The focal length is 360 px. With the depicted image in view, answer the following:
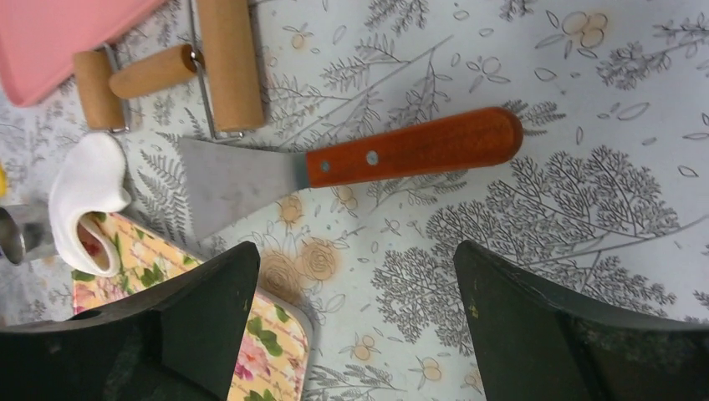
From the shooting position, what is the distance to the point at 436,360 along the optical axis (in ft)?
0.703

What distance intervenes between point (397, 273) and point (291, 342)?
105mm

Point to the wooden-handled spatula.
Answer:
[402, 154]

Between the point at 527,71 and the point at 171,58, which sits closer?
the point at 527,71

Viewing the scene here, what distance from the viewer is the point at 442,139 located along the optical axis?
17.1cm

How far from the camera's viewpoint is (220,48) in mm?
215

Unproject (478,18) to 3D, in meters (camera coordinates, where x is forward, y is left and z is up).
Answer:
(0.171, -0.057, 0.089)

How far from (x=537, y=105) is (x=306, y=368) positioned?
0.732ft

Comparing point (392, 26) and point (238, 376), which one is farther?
point (238, 376)

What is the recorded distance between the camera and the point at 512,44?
0.167 meters

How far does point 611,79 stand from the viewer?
15.2 cm

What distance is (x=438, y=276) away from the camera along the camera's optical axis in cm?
20.4

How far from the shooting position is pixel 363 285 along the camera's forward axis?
0.229m

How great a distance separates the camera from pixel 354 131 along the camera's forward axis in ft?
0.697

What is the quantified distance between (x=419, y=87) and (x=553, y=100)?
2.54 inches

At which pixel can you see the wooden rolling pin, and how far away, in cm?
(226, 68), 21.7 cm

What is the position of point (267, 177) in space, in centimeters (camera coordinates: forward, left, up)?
(24.9, 6.2, 1.9)

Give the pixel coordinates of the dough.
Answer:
(84, 185)

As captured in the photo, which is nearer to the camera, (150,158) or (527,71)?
(527,71)

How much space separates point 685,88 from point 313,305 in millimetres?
226
